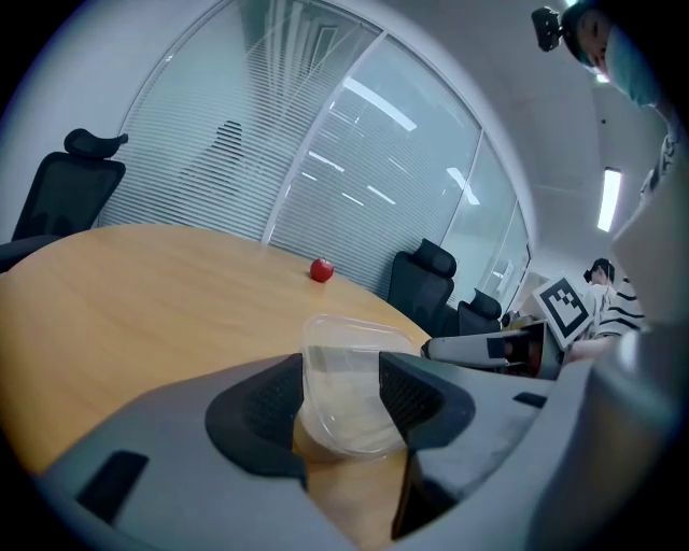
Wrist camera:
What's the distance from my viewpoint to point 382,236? The scene depth at point 382,236 is 39.0 in.
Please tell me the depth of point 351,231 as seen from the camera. From where the picture was taken, point 351,231 is about 36.0 in away.
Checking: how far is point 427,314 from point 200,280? distance from point 427,314 to point 200,280 is roughly 49.8 in
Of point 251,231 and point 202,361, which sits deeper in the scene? Between point 251,231 and point 202,361, the one lying at greater depth is point 251,231.
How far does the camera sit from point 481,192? Along the camera's viewing axis, point 481,192 is 46.9 in out.
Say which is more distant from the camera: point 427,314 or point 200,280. In this photo, of point 427,314 and point 200,280, the more distant one is point 427,314.
